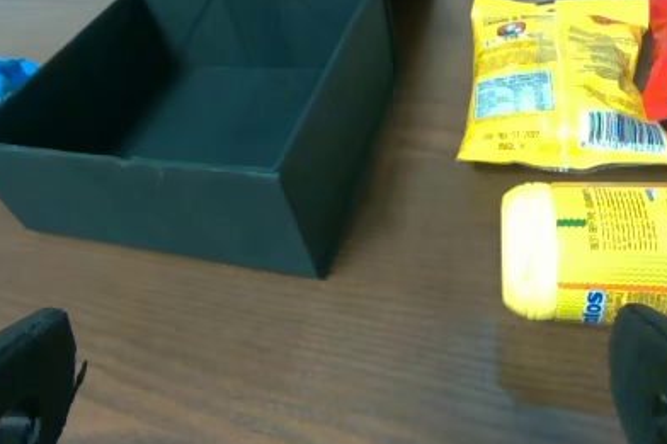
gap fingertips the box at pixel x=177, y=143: 12in
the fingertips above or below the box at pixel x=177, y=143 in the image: below
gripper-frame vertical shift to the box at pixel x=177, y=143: down: 3in
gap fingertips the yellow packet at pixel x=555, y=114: 9in
